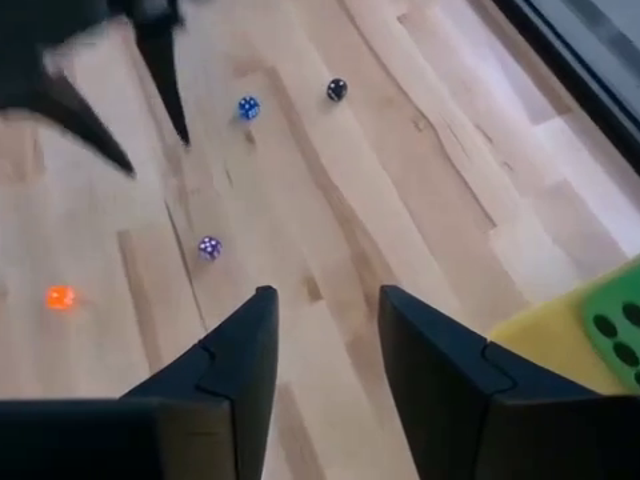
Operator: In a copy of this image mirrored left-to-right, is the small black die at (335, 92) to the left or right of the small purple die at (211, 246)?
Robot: Left.
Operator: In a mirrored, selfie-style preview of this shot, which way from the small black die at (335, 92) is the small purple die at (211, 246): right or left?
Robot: Right.
